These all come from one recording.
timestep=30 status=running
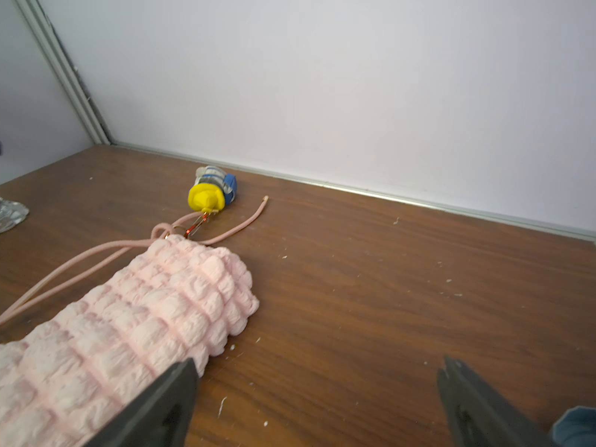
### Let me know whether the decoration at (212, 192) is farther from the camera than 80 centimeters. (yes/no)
no

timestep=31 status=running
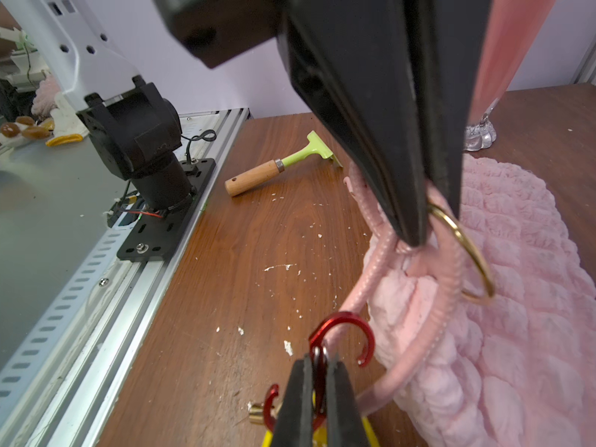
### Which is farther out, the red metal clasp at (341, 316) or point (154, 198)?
point (154, 198)

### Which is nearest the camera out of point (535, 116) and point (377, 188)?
point (377, 188)

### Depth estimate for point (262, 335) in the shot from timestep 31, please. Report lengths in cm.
23.9

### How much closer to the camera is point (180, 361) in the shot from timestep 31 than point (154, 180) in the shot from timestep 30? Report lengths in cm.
35.0

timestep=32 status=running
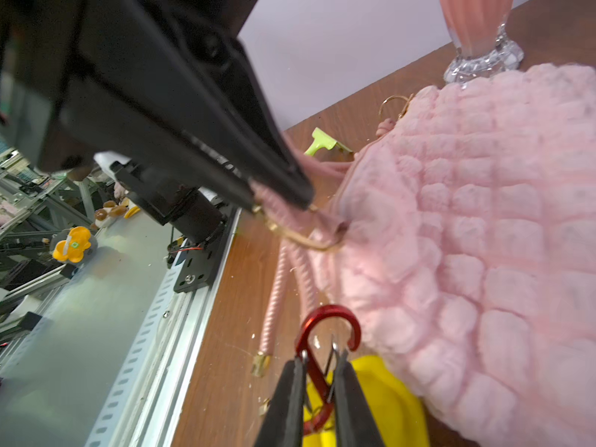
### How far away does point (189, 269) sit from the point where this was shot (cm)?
39.4

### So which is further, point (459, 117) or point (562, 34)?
point (562, 34)

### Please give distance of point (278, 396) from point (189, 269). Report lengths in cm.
35.7

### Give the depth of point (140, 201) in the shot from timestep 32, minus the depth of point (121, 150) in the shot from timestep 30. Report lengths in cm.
-39.7

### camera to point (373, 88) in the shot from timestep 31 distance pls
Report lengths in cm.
6.4

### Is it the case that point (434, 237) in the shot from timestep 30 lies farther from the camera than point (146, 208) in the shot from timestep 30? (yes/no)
no

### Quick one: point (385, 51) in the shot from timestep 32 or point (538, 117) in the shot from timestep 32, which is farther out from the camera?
point (385, 51) in the shot from timestep 32

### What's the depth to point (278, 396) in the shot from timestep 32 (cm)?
7.5

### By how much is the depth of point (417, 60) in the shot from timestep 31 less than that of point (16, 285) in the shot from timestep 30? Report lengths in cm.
29.0

